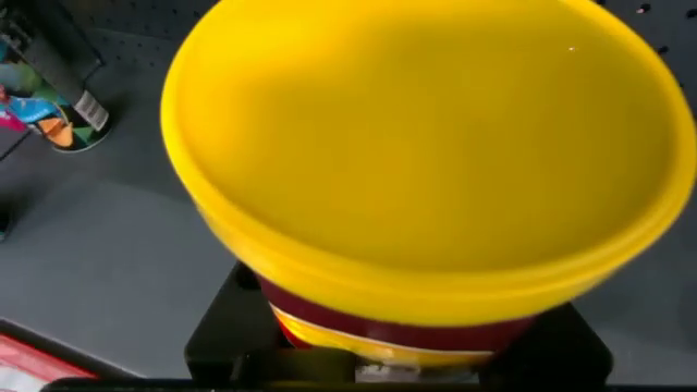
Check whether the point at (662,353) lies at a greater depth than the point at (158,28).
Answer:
no
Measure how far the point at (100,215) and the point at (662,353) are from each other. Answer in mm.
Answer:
448
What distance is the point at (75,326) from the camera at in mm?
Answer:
262
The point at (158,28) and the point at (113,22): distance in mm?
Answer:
57
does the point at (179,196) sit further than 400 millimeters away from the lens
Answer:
no
